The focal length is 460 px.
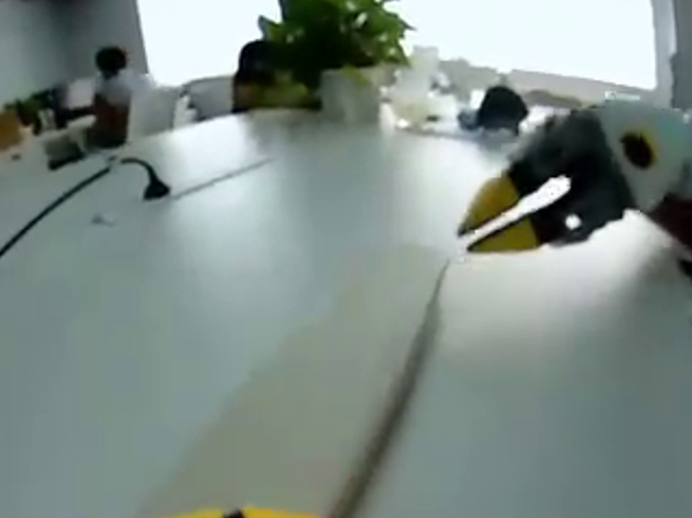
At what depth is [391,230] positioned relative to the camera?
41.0cm

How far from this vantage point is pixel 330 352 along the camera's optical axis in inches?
8.77

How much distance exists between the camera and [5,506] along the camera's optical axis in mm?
133

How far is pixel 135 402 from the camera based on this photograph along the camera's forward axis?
8.07 inches

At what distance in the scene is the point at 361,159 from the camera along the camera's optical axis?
689 millimetres

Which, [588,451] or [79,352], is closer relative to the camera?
[588,451]

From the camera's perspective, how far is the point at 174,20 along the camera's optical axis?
10.605 ft

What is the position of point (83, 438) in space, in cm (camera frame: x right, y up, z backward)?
(-12.3, -8.6, -17.8)

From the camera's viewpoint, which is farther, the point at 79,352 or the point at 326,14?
the point at 326,14

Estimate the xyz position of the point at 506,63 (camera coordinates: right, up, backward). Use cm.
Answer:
(91.8, 105.2, -220.9)

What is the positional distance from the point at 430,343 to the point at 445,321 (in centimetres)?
2.6

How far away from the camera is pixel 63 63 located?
392.5cm

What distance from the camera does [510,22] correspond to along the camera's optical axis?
2.09 meters

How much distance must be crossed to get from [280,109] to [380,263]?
116.1 centimetres

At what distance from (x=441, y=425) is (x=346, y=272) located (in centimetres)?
16.1

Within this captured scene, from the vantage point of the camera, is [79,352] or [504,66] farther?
[504,66]

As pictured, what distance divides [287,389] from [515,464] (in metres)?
0.11
